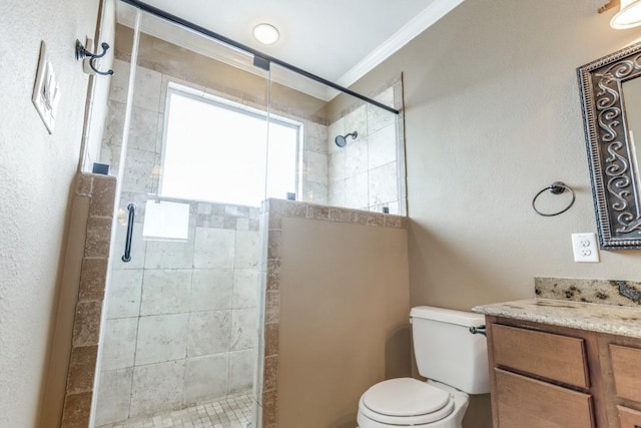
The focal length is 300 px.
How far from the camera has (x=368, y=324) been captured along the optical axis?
1.89 metres

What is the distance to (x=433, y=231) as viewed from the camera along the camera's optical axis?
78.1 inches

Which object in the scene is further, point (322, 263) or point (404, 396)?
point (322, 263)

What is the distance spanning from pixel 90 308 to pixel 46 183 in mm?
546

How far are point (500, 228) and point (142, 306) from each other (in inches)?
91.2

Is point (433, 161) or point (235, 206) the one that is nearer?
point (433, 161)

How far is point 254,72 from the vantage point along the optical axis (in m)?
2.48

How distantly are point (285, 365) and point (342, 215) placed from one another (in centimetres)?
89

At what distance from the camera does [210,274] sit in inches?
93.3

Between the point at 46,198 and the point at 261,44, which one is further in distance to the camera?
the point at 261,44

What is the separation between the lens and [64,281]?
110cm

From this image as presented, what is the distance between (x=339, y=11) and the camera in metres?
2.18

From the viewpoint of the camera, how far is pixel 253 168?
2600 millimetres

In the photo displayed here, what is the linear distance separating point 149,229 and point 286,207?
3.76 ft

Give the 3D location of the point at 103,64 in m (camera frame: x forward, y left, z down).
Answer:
(1.65, 1.18, -0.81)

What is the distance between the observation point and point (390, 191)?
91.4 inches

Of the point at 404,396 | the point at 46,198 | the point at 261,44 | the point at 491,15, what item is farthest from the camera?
the point at 261,44

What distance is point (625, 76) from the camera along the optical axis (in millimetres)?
1232

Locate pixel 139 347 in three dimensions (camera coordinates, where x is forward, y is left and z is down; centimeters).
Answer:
(207, 124, 91)

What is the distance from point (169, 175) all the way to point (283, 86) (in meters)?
1.13

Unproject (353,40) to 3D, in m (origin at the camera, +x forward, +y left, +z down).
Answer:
(2.47, -0.26, -1.41)

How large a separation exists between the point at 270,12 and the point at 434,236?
1.96m

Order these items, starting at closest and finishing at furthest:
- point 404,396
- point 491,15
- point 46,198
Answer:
point 46,198 → point 404,396 → point 491,15
